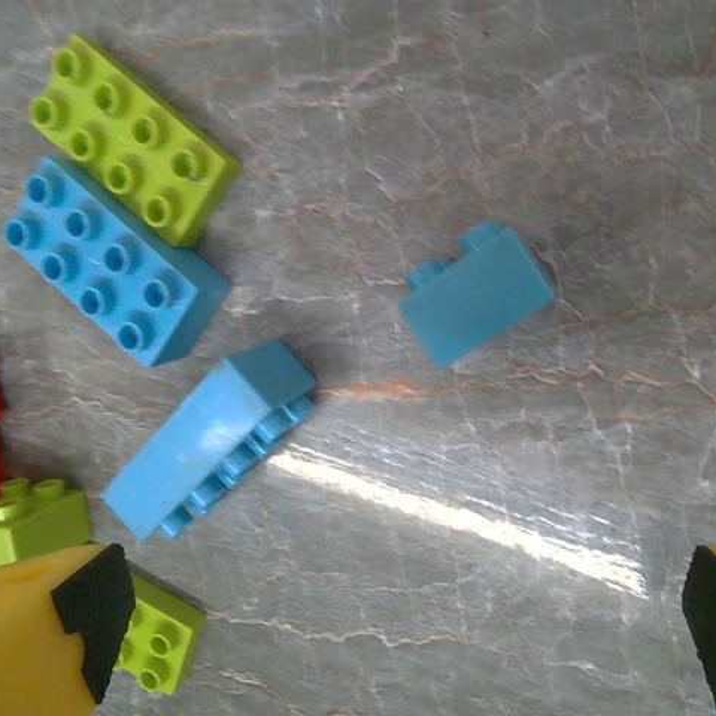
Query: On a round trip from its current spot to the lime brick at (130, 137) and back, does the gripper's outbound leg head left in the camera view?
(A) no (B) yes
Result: B
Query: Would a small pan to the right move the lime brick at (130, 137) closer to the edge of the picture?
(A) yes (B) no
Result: A
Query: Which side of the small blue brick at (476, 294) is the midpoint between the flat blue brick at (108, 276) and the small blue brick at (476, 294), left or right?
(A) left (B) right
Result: A
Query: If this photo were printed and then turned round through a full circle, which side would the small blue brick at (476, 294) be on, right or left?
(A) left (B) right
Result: B
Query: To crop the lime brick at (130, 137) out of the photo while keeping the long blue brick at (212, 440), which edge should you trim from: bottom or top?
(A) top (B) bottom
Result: A
